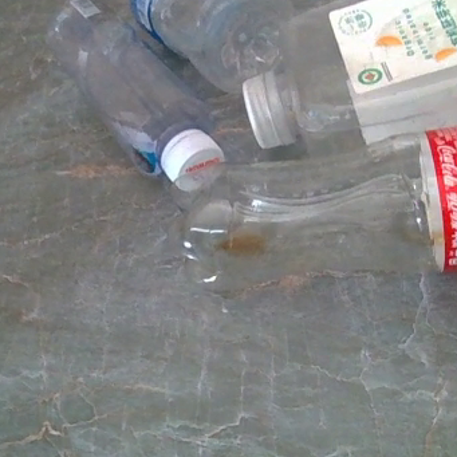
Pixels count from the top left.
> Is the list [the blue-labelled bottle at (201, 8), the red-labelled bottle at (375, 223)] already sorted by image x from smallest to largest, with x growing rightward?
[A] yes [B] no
A
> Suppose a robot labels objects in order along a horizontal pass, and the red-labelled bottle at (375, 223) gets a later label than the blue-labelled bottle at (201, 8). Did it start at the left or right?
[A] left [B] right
A
